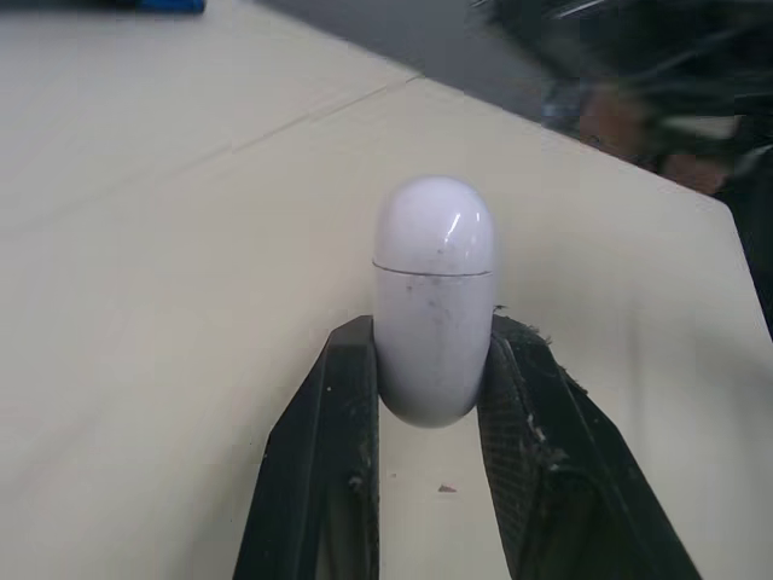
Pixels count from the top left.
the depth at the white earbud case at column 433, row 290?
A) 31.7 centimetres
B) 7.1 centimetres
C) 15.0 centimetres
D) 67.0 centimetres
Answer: B)
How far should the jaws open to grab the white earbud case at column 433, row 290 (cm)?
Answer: 2.0 centimetres.
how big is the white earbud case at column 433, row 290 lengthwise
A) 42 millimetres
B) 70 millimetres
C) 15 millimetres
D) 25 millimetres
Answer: A)
